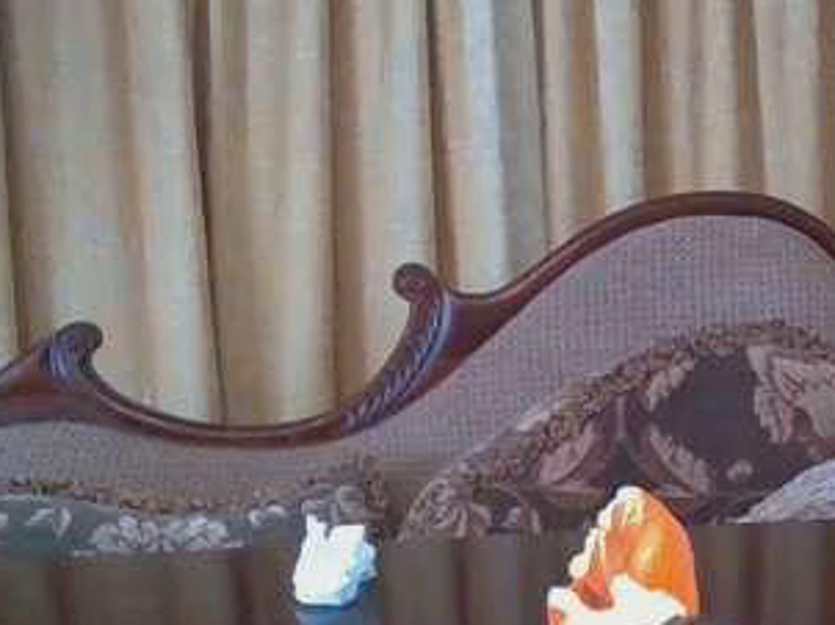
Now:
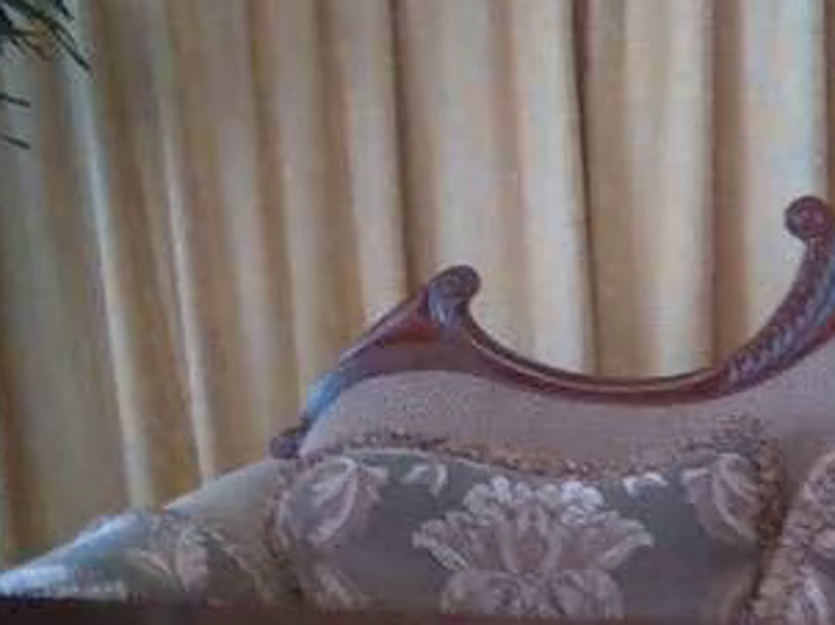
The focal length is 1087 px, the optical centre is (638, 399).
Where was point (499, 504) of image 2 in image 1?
[126, 541]
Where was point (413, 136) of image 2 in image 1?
[25, 194]
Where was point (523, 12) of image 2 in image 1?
[143, 82]
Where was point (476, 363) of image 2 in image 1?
[99, 414]
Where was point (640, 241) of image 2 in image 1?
[262, 301]
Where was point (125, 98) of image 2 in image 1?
out of view
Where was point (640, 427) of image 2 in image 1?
[262, 467]
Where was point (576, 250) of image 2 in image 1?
[199, 308]
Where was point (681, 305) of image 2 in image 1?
[304, 360]
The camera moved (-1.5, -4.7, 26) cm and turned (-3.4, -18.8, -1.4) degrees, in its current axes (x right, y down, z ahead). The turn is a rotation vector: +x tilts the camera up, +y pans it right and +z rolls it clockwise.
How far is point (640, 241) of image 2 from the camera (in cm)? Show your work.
In image 1: (262, 301)
Lens distortion: small
Without the rotation = (262, 301) rotated by (3.4, 18.8, 1.4) degrees = (635, 238)
Shift in x = 635 - 640 = -5 px, too small to triangulate
Estimated depth ≈ 220.3 cm
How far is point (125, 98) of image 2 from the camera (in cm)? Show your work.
In image 1: out of view, so can't triangulate
Estimated depth ≈ 236.4 cm
